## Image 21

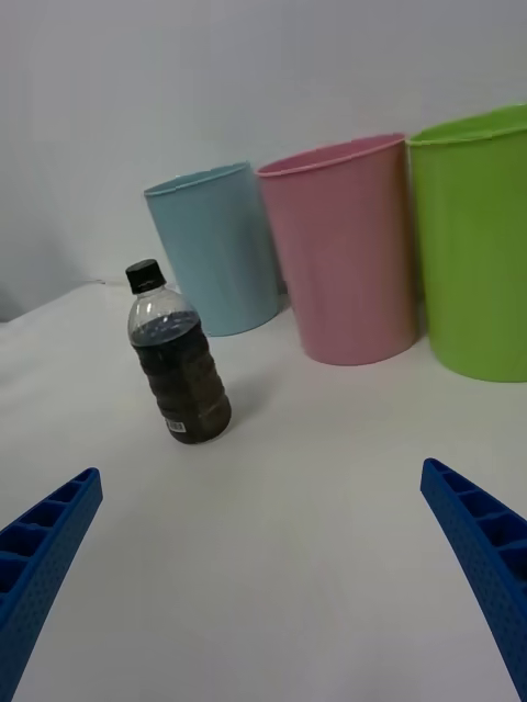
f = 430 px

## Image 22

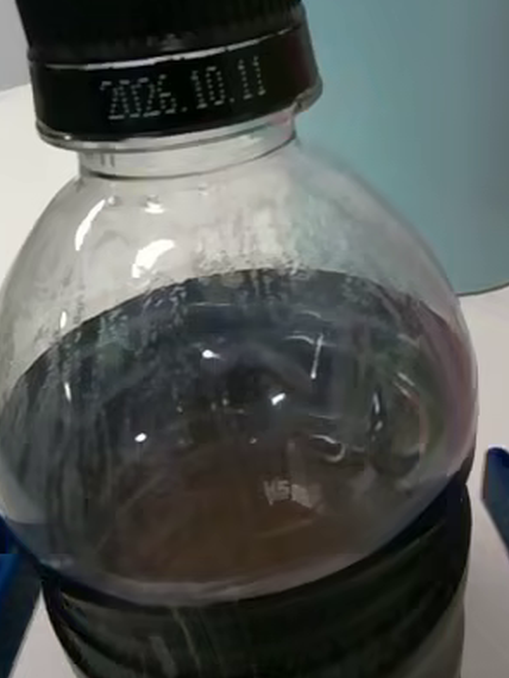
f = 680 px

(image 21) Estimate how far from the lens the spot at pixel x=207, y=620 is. 275 mm
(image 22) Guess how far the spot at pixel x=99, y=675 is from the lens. 92 mm
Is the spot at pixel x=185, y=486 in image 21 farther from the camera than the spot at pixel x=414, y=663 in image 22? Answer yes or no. yes
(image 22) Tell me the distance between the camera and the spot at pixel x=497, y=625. 190 mm
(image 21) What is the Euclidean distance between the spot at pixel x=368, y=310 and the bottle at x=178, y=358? 204 mm
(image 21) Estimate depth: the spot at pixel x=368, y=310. 455 mm
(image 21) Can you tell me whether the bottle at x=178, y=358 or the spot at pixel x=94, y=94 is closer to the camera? the bottle at x=178, y=358
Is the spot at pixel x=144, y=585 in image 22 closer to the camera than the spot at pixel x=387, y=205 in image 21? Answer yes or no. yes
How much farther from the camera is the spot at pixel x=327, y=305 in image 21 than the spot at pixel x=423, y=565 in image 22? 376 mm
